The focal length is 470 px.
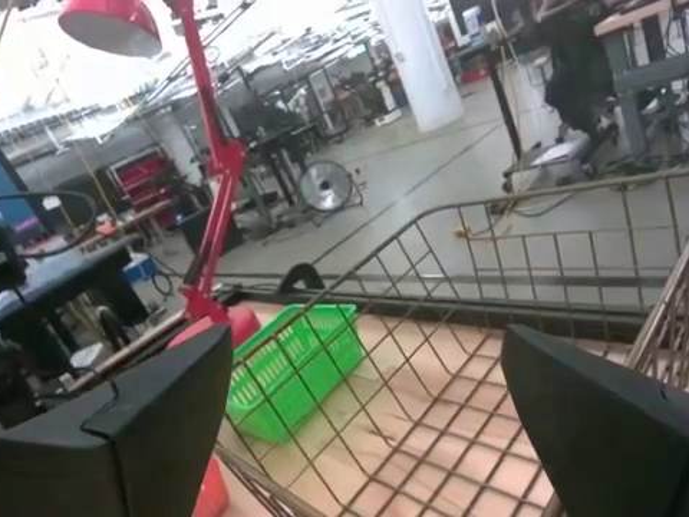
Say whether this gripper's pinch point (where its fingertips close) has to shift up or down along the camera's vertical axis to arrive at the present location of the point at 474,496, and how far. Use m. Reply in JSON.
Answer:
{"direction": "down", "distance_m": 0.128}

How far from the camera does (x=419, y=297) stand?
524 mm

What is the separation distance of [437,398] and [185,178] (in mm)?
4245

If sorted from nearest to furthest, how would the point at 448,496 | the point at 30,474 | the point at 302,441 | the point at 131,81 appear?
the point at 30,474, the point at 448,496, the point at 302,441, the point at 131,81

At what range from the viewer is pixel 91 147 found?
3.932 m

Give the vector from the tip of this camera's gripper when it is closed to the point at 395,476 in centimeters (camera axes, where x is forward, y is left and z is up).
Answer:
(22.0, -3.0, -13.4)

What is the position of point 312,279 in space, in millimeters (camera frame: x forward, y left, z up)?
(754, 53, -34)

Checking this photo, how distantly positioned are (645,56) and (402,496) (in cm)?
284.8

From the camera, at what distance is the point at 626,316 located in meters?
0.361

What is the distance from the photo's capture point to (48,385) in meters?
0.696

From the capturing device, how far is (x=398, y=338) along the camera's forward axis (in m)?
0.496

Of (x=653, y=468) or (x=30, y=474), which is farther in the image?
(x=653, y=468)

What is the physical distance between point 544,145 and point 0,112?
4151mm

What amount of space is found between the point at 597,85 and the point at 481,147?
1.488 m

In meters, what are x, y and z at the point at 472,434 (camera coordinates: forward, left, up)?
(0.336, -0.092, -0.126)

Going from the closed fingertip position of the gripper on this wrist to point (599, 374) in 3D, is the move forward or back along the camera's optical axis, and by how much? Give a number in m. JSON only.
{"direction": "back", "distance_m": 0.029}

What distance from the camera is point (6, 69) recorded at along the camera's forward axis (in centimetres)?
355.1

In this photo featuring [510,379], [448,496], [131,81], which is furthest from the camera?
[131,81]

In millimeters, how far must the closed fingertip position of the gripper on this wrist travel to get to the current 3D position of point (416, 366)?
341

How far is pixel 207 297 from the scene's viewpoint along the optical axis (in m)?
0.669

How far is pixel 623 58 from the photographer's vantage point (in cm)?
244.7

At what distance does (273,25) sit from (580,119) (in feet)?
9.429

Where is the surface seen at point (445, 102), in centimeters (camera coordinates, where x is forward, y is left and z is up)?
(424.2, -90.7, 140.2)

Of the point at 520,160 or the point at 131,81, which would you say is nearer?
the point at 520,160

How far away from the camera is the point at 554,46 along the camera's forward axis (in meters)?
2.663

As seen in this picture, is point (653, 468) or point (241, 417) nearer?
point (653, 468)

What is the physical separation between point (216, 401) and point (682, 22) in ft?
9.884
